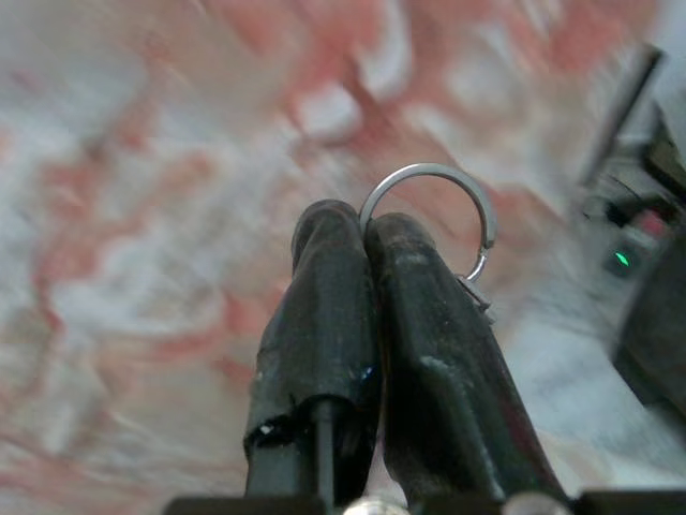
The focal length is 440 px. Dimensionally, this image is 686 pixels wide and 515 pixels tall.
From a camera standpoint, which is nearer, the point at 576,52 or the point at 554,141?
the point at 576,52

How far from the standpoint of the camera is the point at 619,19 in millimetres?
209

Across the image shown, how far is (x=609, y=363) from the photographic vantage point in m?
0.997

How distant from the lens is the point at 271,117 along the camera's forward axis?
7.77 inches

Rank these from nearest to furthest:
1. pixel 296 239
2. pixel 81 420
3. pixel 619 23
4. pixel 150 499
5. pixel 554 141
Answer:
pixel 296 239
pixel 619 23
pixel 554 141
pixel 81 420
pixel 150 499

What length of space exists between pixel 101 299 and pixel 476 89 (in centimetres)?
23.0

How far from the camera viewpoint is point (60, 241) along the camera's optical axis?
0.213 m

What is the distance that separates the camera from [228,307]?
0.883 ft

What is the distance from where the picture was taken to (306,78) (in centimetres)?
19.0

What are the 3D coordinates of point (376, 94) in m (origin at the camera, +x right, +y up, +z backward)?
(0.017, 0.072, -0.203)

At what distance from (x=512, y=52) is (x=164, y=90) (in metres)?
0.160

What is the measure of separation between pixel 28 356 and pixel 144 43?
20.3 cm

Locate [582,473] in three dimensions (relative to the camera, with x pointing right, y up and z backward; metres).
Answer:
(0.468, -0.434, -0.825)

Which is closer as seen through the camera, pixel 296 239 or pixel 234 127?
pixel 296 239

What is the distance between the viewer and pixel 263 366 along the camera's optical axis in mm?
67

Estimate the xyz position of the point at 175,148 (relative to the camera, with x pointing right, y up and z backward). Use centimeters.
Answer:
(-7.5, 4.5, -19.6)

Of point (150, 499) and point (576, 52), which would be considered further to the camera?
point (150, 499)

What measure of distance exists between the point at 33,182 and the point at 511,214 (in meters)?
0.261

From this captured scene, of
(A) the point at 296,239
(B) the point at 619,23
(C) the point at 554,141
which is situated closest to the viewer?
(A) the point at 296,239

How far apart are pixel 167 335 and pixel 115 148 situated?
0.130 metres

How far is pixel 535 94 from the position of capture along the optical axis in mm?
224

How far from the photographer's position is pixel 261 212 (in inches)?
9.04

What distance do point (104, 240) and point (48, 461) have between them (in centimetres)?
23.2
